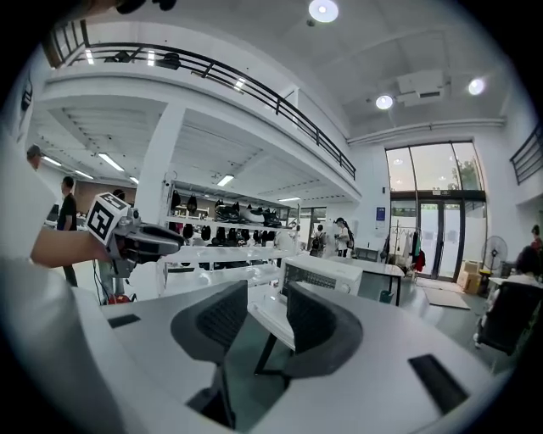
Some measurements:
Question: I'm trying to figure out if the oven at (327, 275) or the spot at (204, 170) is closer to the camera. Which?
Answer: oven at (327, 275)

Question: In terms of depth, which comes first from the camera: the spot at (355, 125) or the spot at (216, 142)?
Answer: spot at (216, 142)

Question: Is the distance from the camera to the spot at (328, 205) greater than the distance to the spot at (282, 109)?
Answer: Yes

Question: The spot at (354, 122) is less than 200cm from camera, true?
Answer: No

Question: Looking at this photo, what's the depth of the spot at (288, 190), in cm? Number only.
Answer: 436

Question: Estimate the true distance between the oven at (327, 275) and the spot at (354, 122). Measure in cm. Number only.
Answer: 588

